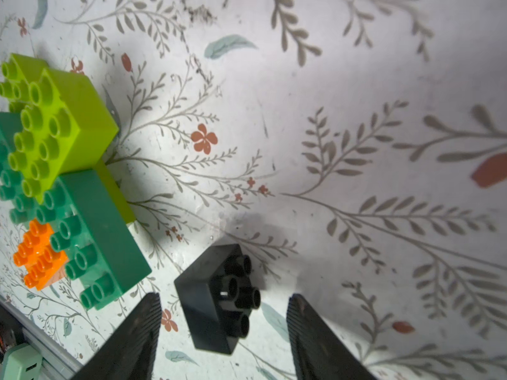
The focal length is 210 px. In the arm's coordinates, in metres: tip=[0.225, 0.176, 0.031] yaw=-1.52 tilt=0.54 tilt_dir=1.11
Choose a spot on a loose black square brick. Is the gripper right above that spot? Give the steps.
Loose black square brick: pixel (219, 302)
Going straight down, the gripper lands at: (225, 307)
Offset right in the picture ≈ 0.003 m
Offset up in the picture ≈ 0.011 m
Picture right, in the arm's axes = (cos(yaw), sin(yaw)) = (cos(-1.52), sin(-1.52)) = (0.051, -0.999)
Picture up, in the arm's axes = (-sin(yaw), cos(yaw)) = (0.999, 0.051)
Move = offset right × picture right + offset up × picture up = 0.003 × (0.051, -0.999) + 0.011 × (0.999, 0.051) = (0.011, -0.002) m
Target = tip + move = (0.225, 0.176) + (0.011, -0.002) = (0.236, 0.174) m
Distance to move = √(0.011² + (-0.002)²) = 0.011 m
Lined up (within 0.02 m)? 0.011 < 0.02, so yes
